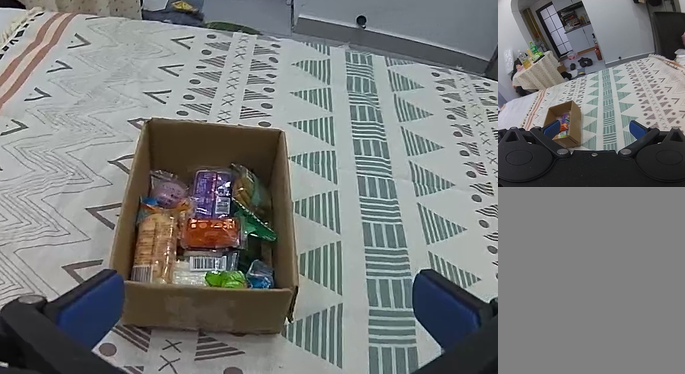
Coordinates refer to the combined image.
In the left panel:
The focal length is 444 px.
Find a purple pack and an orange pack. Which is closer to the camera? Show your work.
Purple pack: pixel (211, 193), depth ≈ 46.7 cm
Orange pack: pixel (211, 233), depth ≈ 41.3 cm
Comparison: 41.3 < 46.7
Closer to the camera: orange pack
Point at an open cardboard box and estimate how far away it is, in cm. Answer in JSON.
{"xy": [209, 309], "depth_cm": 34.8}
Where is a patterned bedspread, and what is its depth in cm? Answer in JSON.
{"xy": [393, 139], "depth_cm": 65.1}
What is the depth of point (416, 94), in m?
0.75
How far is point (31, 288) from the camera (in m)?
0.39
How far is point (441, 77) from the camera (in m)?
0.80
